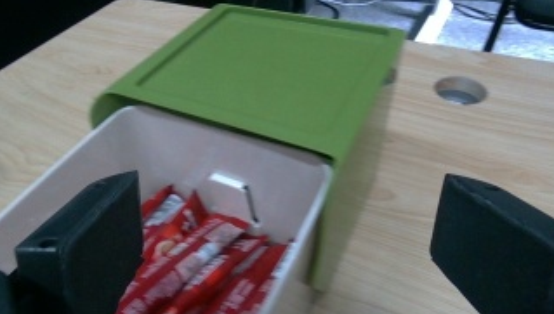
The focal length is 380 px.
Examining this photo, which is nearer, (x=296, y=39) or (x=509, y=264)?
(x=509, y=264)

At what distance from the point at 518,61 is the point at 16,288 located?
0.504 meters

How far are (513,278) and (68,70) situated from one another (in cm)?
53.4

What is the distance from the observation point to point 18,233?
0.567ft

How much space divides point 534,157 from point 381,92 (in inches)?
8.19

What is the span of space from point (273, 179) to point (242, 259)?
5.3 cm

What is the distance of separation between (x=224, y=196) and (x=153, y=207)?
0.053 meters

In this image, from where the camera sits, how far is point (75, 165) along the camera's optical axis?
0.195m

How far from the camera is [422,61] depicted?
44.9cm

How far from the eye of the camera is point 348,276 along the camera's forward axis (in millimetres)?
260

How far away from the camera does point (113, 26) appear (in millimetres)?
561

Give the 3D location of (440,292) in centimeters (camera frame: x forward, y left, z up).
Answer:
(25.0, -10.6, -8.9)

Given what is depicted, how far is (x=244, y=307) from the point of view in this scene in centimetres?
19.1

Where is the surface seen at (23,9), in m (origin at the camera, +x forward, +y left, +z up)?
(1.132, 0.787, 0.459)

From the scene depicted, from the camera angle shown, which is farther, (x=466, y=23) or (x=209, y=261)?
(x=466, y=23)

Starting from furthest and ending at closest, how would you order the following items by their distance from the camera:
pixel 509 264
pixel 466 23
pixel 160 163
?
1. pixel 466 23
2. pixel 160 163
3. pixel 509 264

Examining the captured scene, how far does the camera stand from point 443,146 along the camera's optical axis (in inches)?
13.68

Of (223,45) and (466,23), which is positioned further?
(466,23)

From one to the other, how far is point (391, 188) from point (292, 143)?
0.174 m

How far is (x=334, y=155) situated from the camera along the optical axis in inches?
6.40

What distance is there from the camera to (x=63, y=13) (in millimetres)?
1261

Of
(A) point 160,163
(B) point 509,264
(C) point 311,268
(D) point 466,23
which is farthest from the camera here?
(D) point 466,23

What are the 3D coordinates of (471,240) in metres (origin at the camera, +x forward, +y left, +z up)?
(0.081, -0.040, -0.017)
